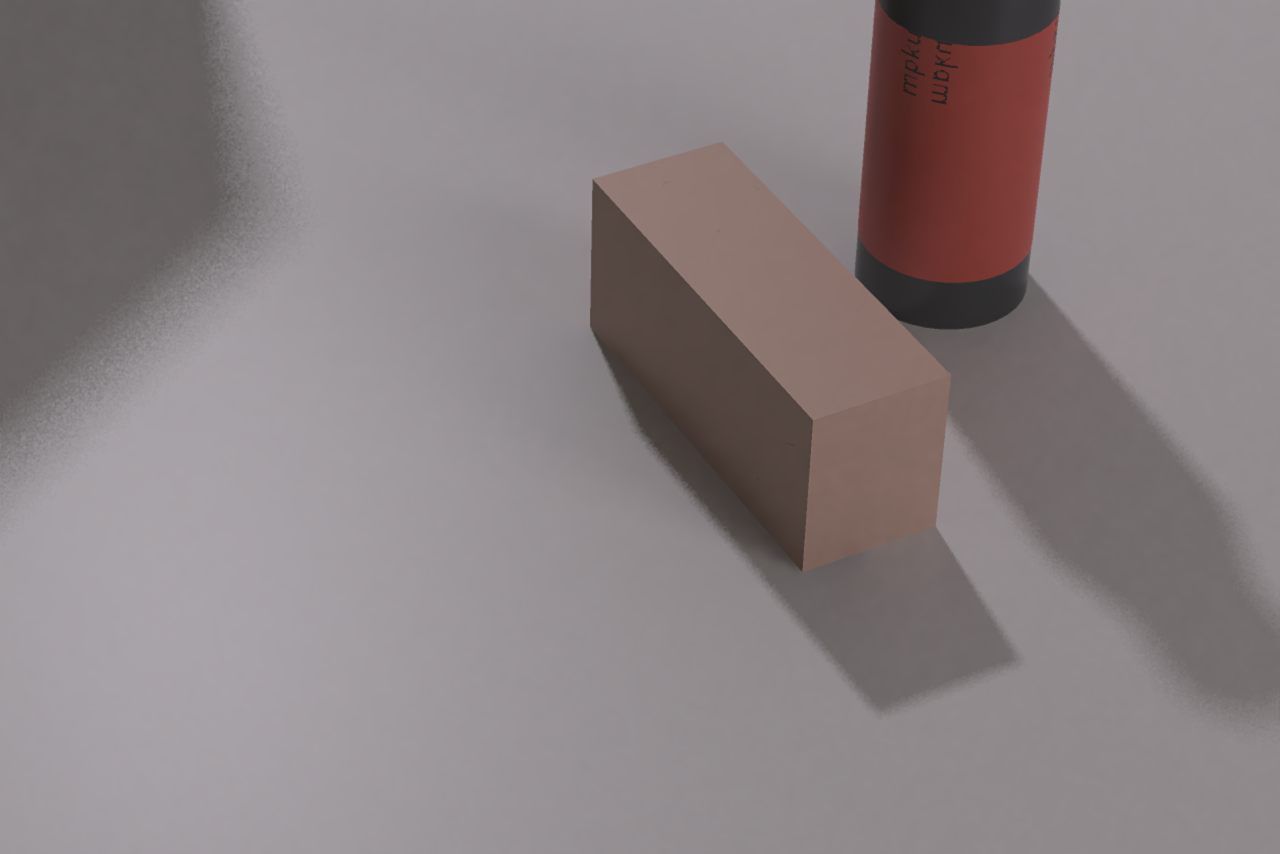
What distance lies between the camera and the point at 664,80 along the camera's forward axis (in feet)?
3.130

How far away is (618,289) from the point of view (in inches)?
33.09

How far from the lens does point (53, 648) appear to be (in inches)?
30.13

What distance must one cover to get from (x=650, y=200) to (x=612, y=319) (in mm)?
37

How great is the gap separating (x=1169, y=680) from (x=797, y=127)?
23.4 centimetres

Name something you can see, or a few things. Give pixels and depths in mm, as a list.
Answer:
- block (768, 355): 781 mm

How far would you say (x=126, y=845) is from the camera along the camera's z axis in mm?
718

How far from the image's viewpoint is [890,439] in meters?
0.779

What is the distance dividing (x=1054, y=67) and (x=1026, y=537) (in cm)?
20.8

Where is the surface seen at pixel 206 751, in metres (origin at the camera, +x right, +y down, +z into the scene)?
(-0.095, 0.071, 0.741)

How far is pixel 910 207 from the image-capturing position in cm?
84.6

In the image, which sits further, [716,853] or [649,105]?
[649,105]

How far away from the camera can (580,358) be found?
0.853 meters

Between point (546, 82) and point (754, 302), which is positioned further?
point (546, 82)

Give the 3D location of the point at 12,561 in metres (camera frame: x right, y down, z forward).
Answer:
(-0.146, 0.031, 0.788)

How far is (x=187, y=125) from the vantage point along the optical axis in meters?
0.931

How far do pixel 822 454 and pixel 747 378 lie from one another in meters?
0.029

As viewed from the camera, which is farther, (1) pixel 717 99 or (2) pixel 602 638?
(1) pixel 717 99
